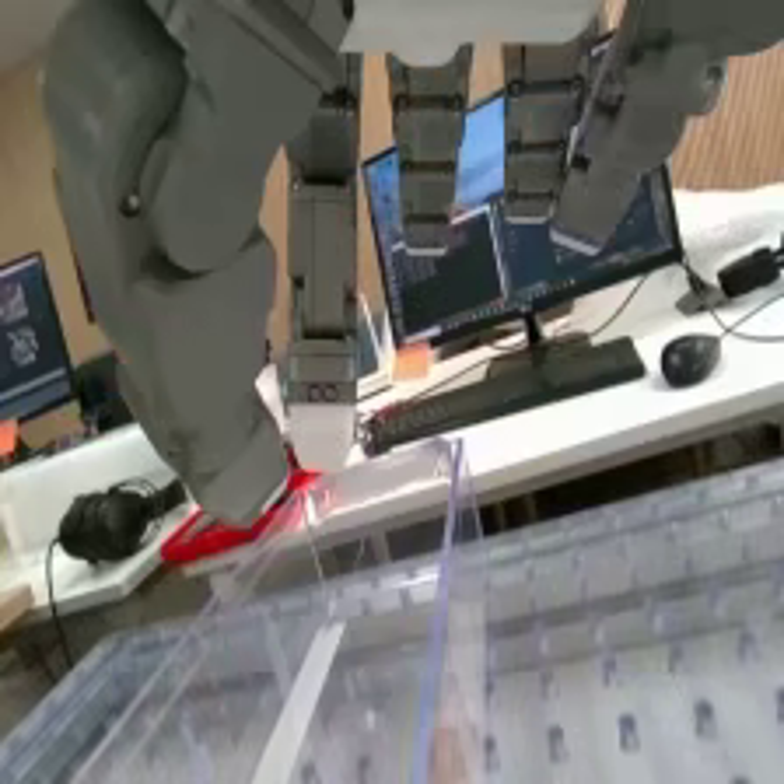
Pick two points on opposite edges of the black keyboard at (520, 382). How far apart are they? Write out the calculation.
Actual size ≈ 45.8 cm
Edges: (369, 426), (635, 350)
Size in pixels = √((635 − 369)² + (426 − 350)²) = 277 px
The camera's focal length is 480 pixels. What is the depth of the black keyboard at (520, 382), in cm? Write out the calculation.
Depth = focal length × actual size ÷ size in pixels = 480 × 45.8 ÷ 277 = 79.4 cm
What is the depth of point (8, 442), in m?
1.327
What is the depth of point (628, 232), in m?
0.853
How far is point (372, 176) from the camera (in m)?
1.017
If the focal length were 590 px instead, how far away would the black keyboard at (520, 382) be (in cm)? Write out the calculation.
Depth = focal length × actual size ÷ size in pixels = 590 × 45.8 ÷ 277 = 97.6 cm
